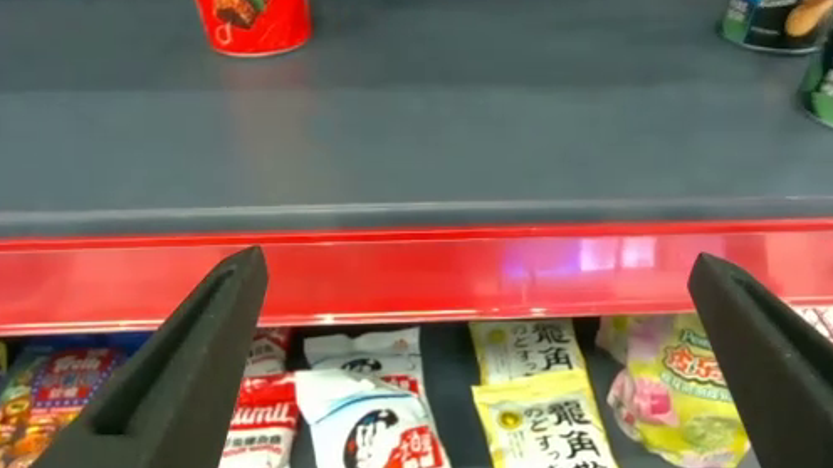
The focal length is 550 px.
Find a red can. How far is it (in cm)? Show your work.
Location: (252, 12)
Opposite edges: (202, 19), (309, 19)
Span in the image = 309 − 202 = 107 px
Physical span ≈ 6.3 cm
Depth = focal length × physical span ÷ span in the image = 550 × 6.3 ÷ 107 = 32.4 cm
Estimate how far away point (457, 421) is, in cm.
58.3
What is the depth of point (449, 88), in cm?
30.4
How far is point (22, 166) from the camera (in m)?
0.242
